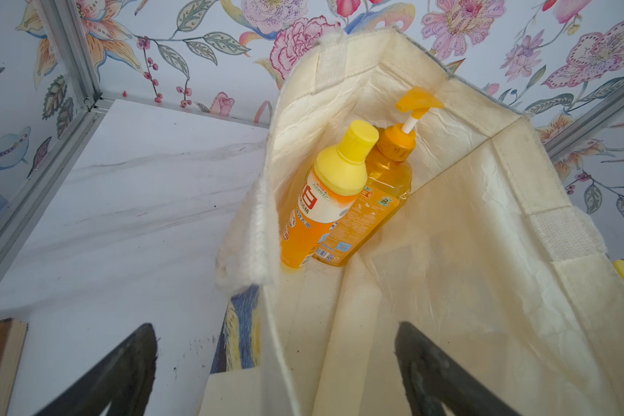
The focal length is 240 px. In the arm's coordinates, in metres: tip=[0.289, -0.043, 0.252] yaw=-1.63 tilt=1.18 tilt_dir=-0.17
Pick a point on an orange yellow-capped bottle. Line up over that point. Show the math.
Orange yellow-capped bottle: at (312, 213)
Spot straight below the gripper: (224, 390)
Error right in the image ≈ 0.060 m
Error up in the image ≈ 0.133 m
Image right, in the arm's axes = (cos(yaw), sin(yaw)) = (cos(-1.63), sin(-1.63)) = (-0.059, -0.998)
Image up, in the arm's axes = (-sin(yaw), cos(yaw)) = (0.998, -0.059)
Move = error right × image right + error up × image up = 0.060 × (-0.059, -0.998) + 0.133 × (0.998, -0.059) = (0.129, -0.068) m
Target = tip + move = (0.289, -0.043) + (0.129, -0.068) = (0.418, -0.111) m
Length of the move = √(0.129² + (-0.068)²) = 0.146 m
Already lined up (within 0.02 m)? 0.146 ≥ 0.02, so no
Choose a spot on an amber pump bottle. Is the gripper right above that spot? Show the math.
Amber pump bottle: at (380, 191)
Spot straight below the gripper: (224, 390)
Error right in the image ≈ 0.131 m
Error up in the image ≈ 0.154 m
Image right, in the arm's axes = (cos(yaw), sin(yaw)) = (cos(-1.63), sin(-1.63)) = (-0.059, -0.998)
Image up, in the arm's axes = (-sin(yaw), cos(yaw)) = (0.998, -0.059)
Move = error right × image right + error up × image up = 0.131 × (-0.059, -0.998) + 0.154 × (0.998, -0.059) = (0.146, -0.140) m
Target = tip + move = (0.289, -0.043) + (0.146, -0.140) = (0.435, -0.183) m
Length of the move = √(0.146² + (-0.140)²) = 0.202 m
Lined up (within 0.02 m)? 0.202 ≥ 0.02, so no
